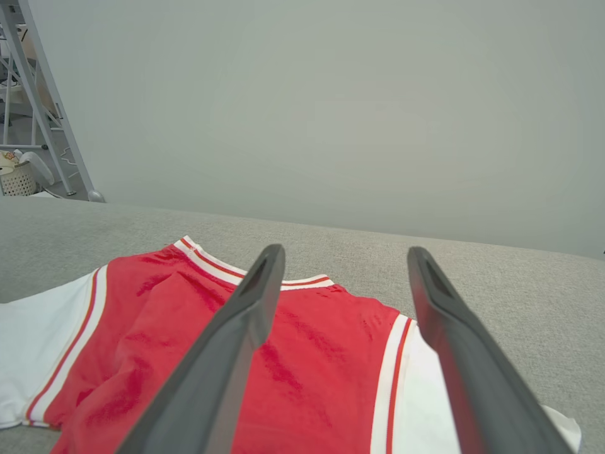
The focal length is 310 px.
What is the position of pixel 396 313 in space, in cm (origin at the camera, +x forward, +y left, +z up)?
(25.2, -7.8, -7.2)

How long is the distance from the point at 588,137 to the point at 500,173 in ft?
0.403

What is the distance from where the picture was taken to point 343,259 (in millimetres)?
323

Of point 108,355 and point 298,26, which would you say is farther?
point 298,26

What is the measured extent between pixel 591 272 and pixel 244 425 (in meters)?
0.390

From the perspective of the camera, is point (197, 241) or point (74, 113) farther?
point (74, 113)

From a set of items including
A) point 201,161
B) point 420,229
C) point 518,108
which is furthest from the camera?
point 201,161

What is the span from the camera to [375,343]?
22.8cm

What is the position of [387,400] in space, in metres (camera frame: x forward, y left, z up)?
(0.193, -0.054, -0.111)

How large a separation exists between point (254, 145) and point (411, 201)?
29.5 cm

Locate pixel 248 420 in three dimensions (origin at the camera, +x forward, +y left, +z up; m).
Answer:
(0.186, 0.032, -0.114)

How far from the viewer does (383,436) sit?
17.7 cm

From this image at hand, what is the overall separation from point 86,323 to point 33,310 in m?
0.056

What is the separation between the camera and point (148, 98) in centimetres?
59.4

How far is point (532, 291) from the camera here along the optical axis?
0.925 ft

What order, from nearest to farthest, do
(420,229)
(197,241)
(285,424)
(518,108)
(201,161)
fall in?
(285,424)
(197,241)
(518,108)
(420,229)
(201,161)

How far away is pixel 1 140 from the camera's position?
1849mm

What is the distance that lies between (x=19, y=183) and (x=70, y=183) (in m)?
0.163

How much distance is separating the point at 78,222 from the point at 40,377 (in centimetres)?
24.1

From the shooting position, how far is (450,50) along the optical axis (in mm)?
399

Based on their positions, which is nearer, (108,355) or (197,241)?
(108,355)

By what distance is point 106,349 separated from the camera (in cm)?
22.9

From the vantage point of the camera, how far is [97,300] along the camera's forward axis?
0.273 m
